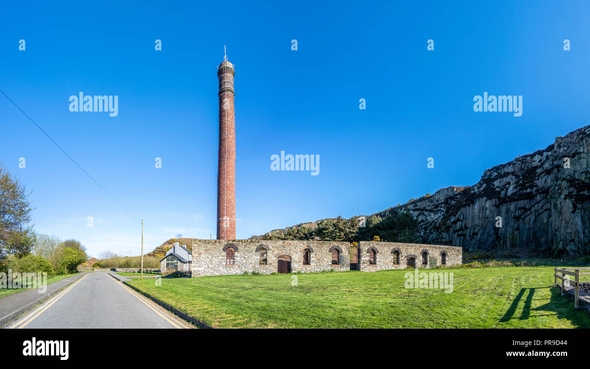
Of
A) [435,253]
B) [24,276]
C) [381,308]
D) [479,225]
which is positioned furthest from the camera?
[479,225]

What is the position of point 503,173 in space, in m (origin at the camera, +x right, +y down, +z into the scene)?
(45.94, -2.45, 65.31)

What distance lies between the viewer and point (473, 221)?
60250 mm

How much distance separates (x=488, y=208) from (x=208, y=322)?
6507 cm

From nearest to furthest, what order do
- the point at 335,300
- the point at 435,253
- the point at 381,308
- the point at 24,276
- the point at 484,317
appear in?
the point at 484,317
the point at 381,308
the point at 335,300
the point at 24,276
the point at 435,253

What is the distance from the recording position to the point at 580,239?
39781 millimetres

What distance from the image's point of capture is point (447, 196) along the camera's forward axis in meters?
77.1

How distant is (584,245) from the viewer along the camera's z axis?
3909cm

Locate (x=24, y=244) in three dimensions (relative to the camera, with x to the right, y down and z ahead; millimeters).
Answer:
(-24838, 5517, 27203)

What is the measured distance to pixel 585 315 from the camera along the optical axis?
8.27 metres

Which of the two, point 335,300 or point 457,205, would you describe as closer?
point 335,300

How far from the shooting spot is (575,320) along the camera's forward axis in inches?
324

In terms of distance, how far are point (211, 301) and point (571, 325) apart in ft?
37.9

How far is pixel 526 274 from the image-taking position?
2083 cm

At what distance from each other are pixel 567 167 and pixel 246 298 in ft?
188

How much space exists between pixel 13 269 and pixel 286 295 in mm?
29052

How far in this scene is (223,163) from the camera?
37906 mm

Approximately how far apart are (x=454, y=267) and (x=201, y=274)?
29.5 metres

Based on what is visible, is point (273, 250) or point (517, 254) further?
point (517, 254)

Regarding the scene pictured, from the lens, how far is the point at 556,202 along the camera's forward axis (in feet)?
149

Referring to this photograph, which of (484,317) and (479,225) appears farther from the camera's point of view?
(479,225)

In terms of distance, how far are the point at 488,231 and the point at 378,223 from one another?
20.4 m

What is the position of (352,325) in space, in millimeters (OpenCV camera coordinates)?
(1453, 3578, 7504)
